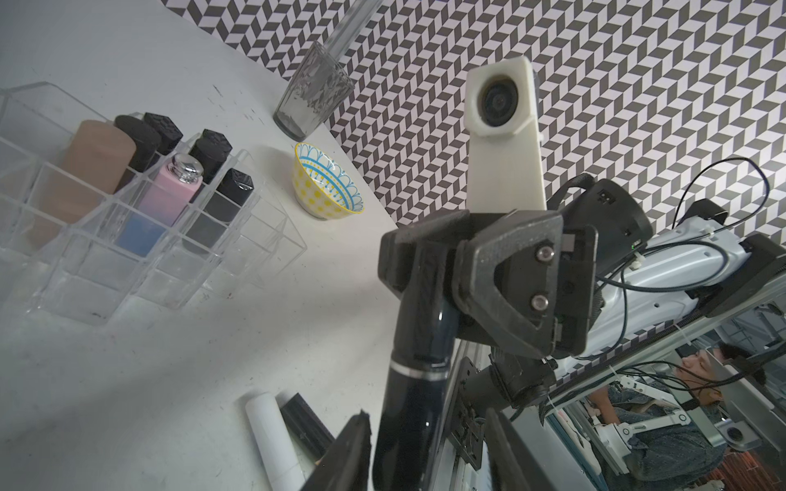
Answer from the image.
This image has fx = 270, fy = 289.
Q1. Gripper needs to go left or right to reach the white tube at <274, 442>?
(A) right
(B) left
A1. (B)

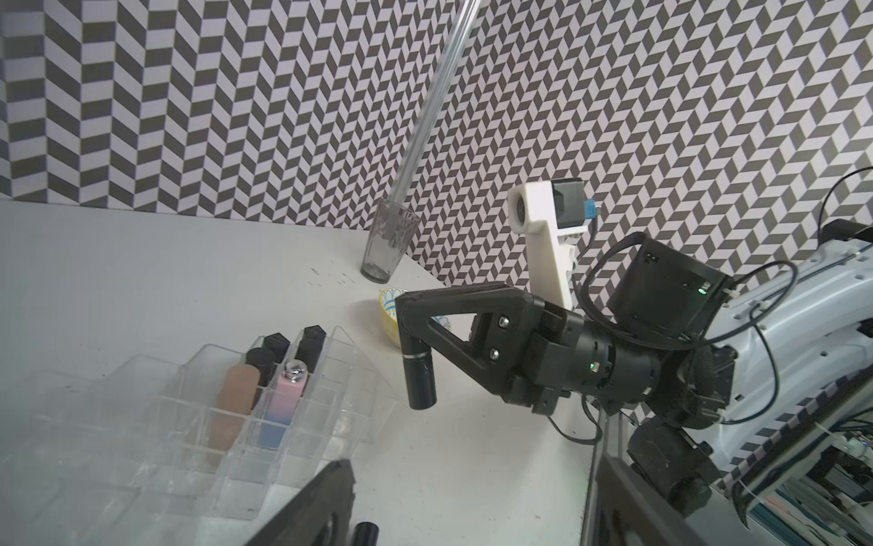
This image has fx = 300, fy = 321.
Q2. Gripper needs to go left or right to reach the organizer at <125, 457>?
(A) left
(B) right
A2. (A)

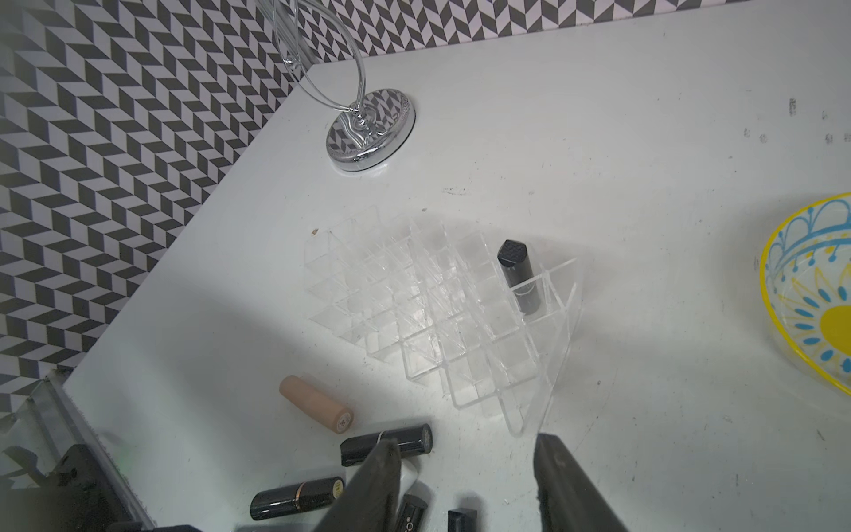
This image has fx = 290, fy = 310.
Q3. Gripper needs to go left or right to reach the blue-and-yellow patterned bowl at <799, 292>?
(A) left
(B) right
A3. (B)

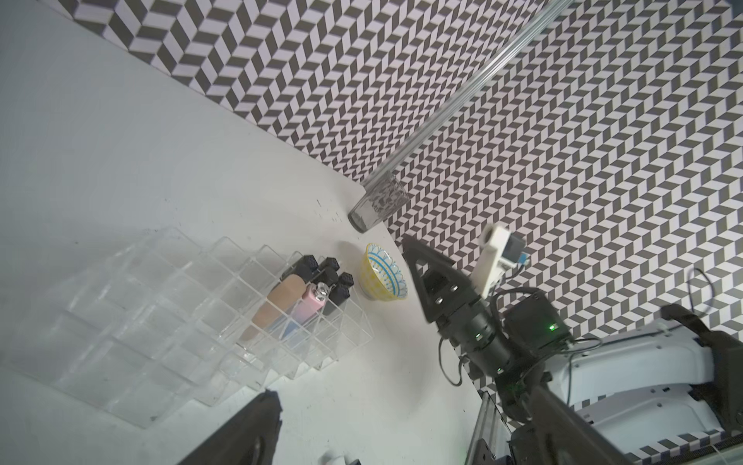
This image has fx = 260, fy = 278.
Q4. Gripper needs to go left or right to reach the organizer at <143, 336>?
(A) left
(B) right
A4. (A)

